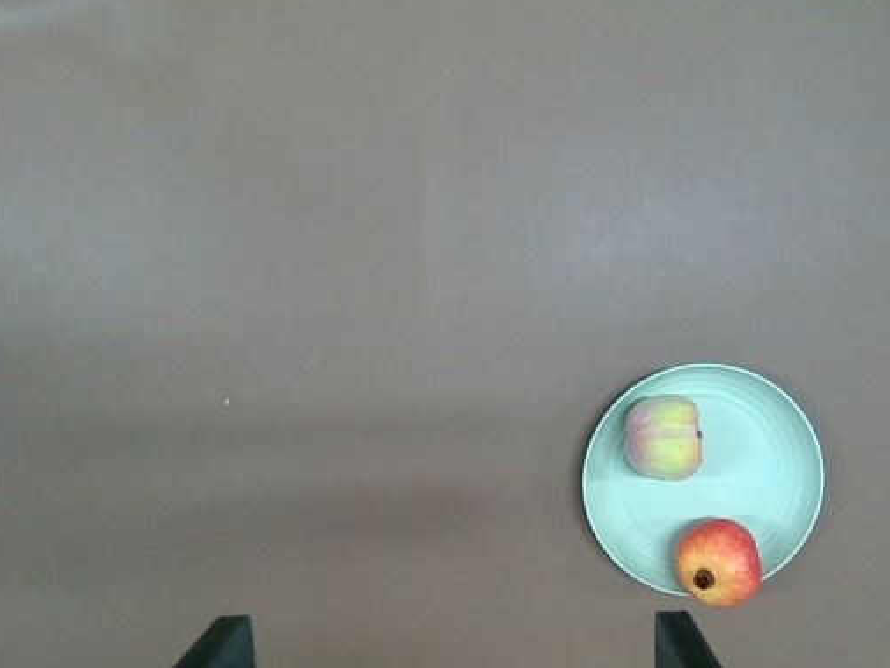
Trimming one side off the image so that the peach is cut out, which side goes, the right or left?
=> Right.
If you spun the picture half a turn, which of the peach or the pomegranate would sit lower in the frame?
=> The peach.
